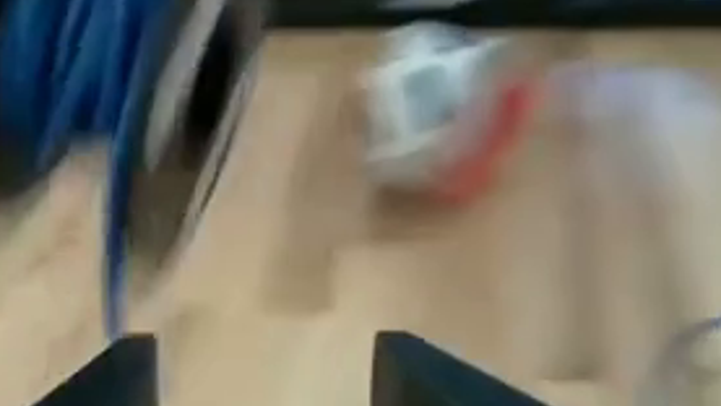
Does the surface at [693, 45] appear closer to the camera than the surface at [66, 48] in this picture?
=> No
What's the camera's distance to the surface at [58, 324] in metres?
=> 0.428 m
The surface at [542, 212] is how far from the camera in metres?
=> 0.481 m
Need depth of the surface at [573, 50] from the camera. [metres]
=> 0.595 m
